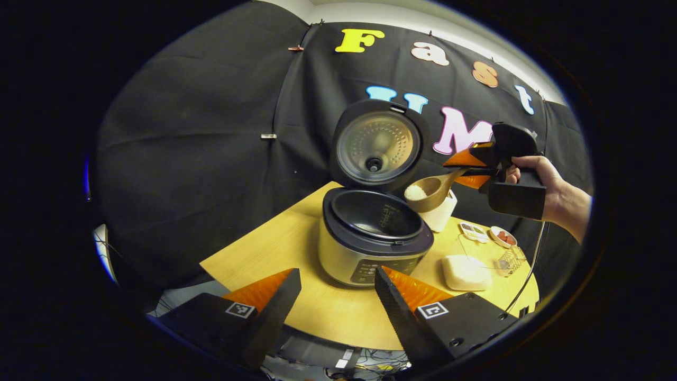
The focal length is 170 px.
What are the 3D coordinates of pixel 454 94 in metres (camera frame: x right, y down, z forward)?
(0.625, -0.617, 0.597)

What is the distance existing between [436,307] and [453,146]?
2.966 ft

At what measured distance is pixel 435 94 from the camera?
639 millimetres

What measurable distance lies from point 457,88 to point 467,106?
0.132m

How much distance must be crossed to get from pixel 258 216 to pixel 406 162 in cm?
93.3

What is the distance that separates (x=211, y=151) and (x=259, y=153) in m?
0.313

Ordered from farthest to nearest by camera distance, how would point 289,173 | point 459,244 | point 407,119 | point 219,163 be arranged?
1. point 289,173
2. point 219,163
3. point 459,244
4. point 407,119

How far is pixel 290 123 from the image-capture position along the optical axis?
0.877 meters

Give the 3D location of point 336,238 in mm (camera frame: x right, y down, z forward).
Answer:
(-4, 80, 262)

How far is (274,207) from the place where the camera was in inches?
40.30

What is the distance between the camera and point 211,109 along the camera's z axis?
45.9 cm

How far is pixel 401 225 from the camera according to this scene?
1.329ft

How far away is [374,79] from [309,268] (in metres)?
1.012

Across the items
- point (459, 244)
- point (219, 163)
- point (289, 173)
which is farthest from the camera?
point (289, 173)

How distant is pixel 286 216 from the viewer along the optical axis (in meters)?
0.527

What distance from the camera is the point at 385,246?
254mm

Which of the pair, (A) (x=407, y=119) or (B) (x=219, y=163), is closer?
(A) (x=407, y=119)

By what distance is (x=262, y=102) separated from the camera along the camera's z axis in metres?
0.702

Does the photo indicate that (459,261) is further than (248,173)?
No

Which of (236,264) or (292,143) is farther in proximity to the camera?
(292,143)

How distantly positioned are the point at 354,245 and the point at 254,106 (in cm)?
85.9

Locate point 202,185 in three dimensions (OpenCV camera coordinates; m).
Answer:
(-0.594, -0.045, 0.560)

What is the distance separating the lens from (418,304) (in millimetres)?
74
